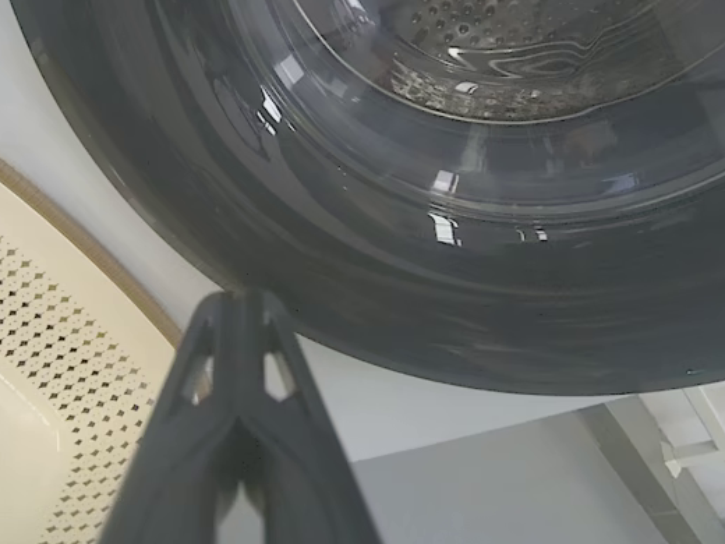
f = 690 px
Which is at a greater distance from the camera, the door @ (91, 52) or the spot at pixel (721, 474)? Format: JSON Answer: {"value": "spot at pixel (721, 474)"}
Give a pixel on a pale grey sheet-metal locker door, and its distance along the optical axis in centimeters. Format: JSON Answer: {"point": null, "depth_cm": null}
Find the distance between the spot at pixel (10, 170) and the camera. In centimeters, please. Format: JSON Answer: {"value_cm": 38.9}
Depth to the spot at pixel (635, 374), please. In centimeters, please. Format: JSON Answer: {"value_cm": 37.9}
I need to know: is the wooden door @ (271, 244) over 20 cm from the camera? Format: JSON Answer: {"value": null}
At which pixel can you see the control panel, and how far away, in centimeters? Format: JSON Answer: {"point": null, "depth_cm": null}
